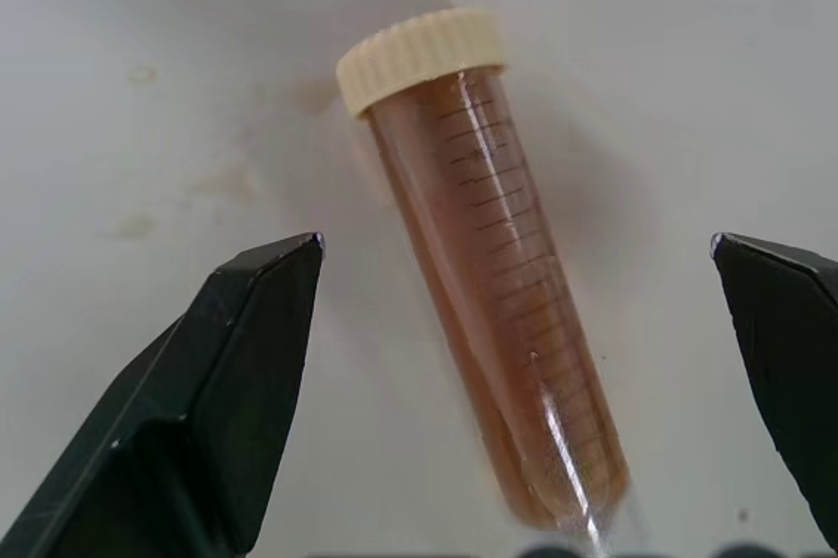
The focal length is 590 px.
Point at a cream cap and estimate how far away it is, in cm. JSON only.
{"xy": [430, 46], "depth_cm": 11.9}
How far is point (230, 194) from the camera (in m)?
0.137
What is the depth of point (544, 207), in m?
0.145
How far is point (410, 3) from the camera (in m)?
0.141
